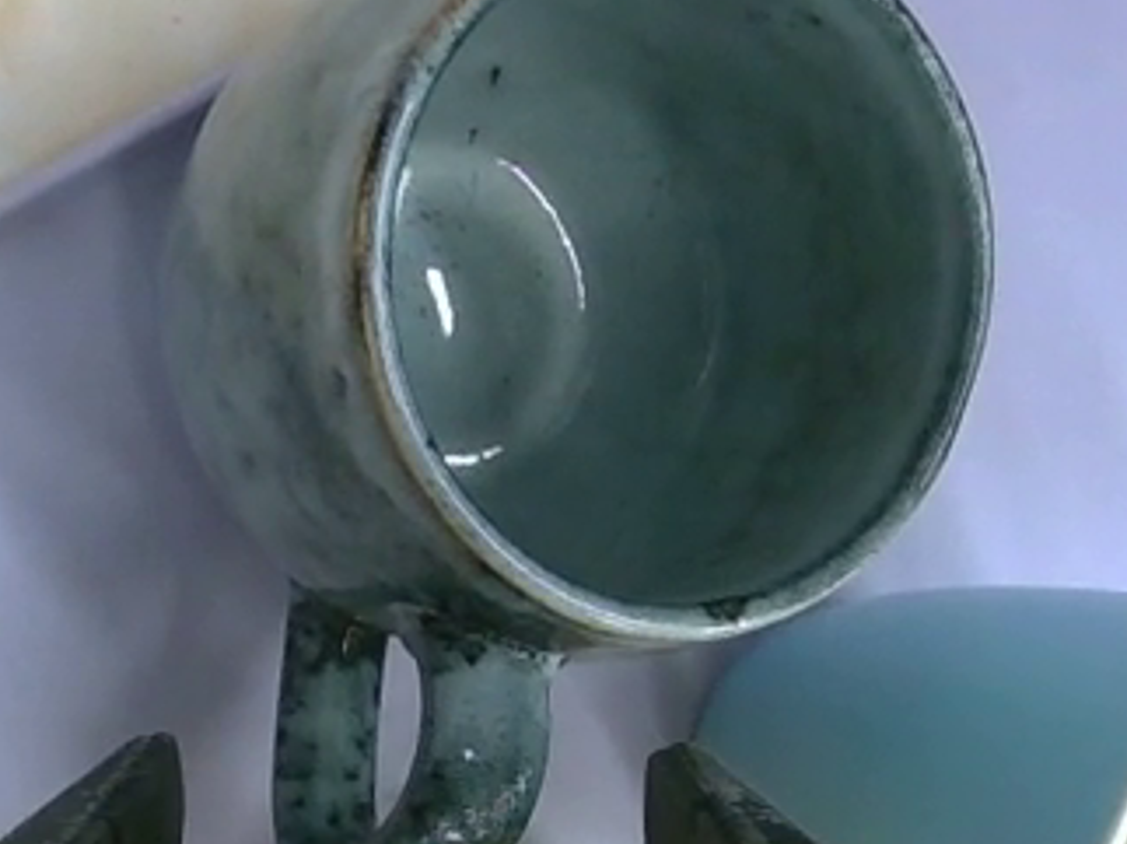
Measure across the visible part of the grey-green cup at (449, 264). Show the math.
Real size ≈ 8.4 cm
Opposite edges: (271, 54), (755, 626)
Apparent size = sqrt((755 - 271)^2 + (626 - 54)^2) = 749 px
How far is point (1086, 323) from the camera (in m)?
0.28
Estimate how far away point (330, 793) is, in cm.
19.2
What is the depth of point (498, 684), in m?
0.16
